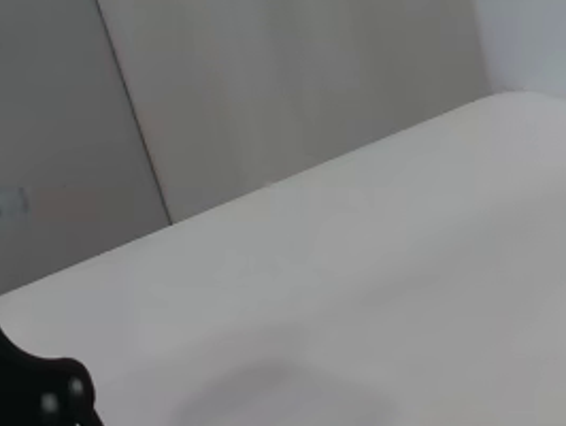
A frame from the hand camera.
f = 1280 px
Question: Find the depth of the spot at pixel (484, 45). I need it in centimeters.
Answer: 88.9

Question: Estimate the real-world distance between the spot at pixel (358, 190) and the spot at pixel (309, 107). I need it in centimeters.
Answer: 44.6

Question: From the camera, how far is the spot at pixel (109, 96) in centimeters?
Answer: 167.8

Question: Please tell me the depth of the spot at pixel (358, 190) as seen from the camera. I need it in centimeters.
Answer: 77.8

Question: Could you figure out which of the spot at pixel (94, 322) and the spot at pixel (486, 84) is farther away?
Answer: spot at pixel (486, 84)

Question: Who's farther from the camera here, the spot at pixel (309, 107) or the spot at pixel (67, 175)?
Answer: spot at pixel (67, 175)

